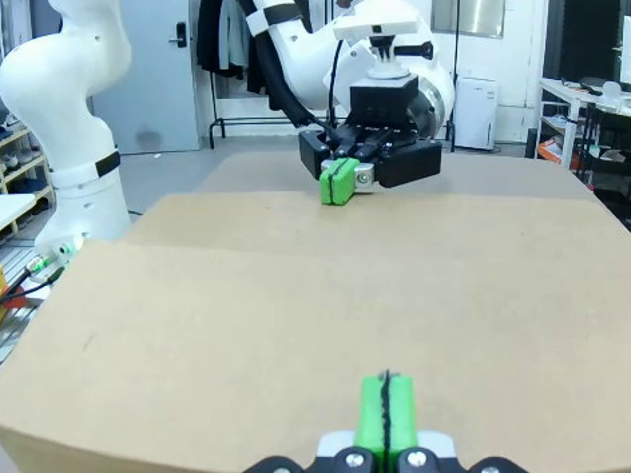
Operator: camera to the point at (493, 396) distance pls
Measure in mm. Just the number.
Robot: 164
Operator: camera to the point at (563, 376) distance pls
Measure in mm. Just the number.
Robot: 168
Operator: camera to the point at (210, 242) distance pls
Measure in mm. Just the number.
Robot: 306
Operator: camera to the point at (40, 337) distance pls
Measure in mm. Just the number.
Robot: 206
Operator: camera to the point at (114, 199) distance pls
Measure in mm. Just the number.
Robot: 706
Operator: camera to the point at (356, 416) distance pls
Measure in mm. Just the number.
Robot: 161
